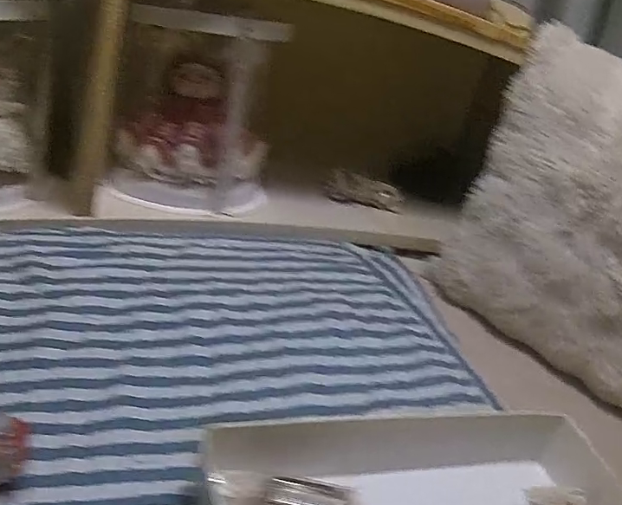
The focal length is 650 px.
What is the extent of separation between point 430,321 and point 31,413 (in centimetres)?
39.9

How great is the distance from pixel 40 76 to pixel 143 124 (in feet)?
0.435

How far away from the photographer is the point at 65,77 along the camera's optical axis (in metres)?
0.628

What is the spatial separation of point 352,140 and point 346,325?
1.585ft

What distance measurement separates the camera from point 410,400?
1.718ft

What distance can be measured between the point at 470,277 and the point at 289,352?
0.284m

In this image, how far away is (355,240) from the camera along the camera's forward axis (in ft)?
2.517

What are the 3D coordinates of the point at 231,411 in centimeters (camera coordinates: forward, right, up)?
(44.7, -5.6, -11.3)

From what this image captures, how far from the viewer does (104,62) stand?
0.555 metres

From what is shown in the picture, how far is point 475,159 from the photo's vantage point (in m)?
1.066

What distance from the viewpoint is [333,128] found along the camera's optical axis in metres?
0.981

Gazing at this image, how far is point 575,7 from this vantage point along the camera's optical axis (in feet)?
3.666

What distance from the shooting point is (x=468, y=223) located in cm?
74.4

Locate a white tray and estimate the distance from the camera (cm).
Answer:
[383,433], 43.0 cm

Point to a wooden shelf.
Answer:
(80, 67)

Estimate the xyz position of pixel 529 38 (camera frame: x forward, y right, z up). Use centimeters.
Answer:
(72.9, 26.7, 27.2)

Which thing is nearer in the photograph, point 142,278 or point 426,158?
point 142,278

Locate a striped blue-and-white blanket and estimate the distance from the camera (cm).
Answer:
(45, 344), 43.9 cm

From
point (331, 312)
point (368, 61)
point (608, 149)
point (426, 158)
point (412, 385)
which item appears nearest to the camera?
point (412, 385)
